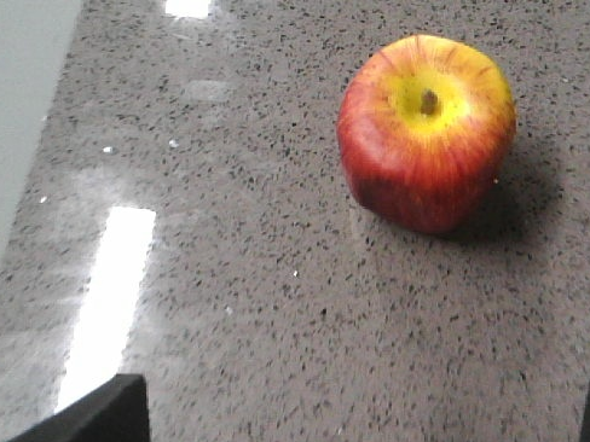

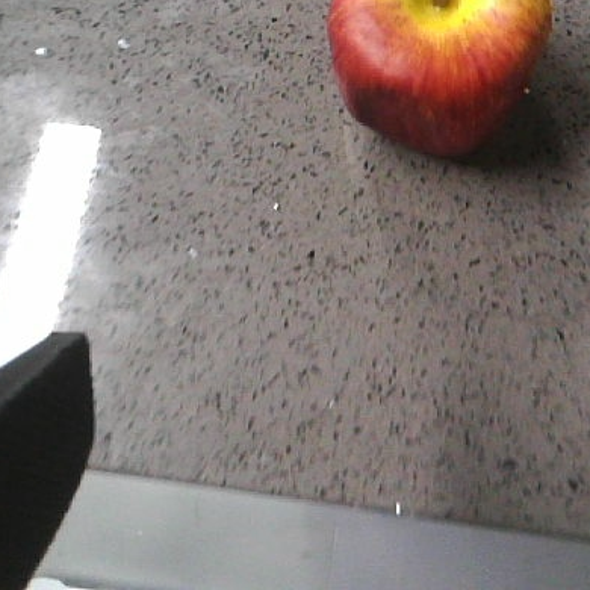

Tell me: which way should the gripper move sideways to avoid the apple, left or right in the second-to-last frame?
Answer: left
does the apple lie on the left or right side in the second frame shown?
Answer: right
